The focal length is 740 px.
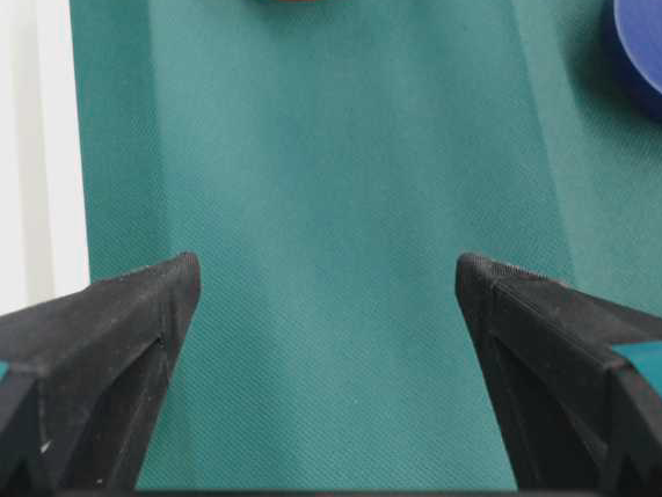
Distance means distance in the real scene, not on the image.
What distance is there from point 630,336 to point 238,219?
0.531 ft

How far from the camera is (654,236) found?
235 mm

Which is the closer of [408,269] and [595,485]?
[595,485]

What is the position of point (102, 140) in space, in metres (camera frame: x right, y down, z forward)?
(-0.081, -0.038, 0.258)

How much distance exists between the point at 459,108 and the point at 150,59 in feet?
0.36

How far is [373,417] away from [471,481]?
0.115 ft

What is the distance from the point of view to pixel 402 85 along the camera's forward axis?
25.1 centimetres

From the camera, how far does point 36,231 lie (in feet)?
0.83

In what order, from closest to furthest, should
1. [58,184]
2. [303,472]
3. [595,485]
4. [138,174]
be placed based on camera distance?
[595,485]
[58,184]
[303,472]
[138,174]

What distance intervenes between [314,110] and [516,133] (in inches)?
2.66

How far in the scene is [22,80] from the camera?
265 mm

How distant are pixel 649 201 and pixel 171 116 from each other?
0.16 m

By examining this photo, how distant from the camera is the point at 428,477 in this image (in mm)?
229

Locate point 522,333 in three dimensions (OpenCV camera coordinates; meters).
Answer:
(0.032, 0.014, 0.127)

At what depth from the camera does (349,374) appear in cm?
23.6

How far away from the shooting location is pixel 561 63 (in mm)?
247

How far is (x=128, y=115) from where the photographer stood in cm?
25.8

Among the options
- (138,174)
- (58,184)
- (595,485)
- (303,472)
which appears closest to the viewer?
(595,485)

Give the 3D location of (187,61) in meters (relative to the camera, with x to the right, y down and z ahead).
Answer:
(-0.051, -0.066, 0.260)

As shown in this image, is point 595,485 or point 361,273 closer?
point 595,485

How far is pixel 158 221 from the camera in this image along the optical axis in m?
0.25

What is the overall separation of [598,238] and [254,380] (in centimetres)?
11.9

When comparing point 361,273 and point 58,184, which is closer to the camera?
point 58,184
